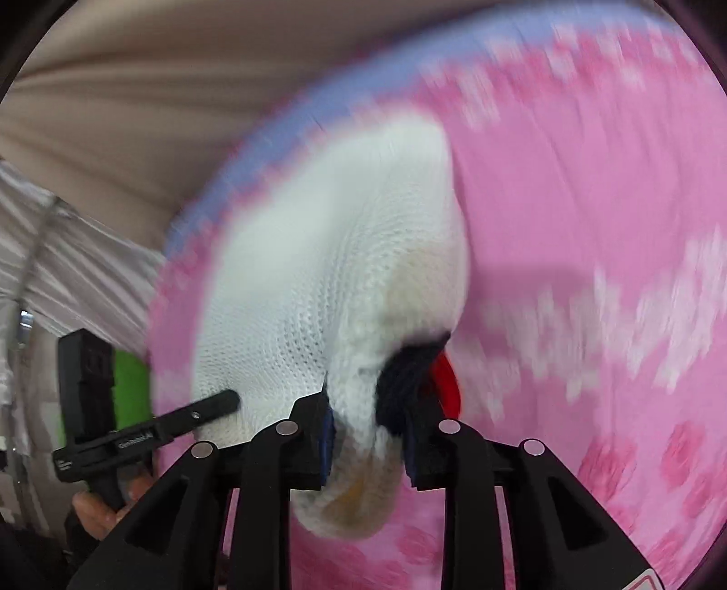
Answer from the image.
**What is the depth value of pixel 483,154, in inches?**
7.1 inches

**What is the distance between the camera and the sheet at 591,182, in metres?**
0.127 metres

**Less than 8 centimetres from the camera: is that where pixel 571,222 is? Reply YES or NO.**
NO

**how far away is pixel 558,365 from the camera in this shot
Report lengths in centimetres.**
12.0 centimetres

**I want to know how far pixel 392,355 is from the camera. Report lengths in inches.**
4.1 inches

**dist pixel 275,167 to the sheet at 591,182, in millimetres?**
395 millimetres

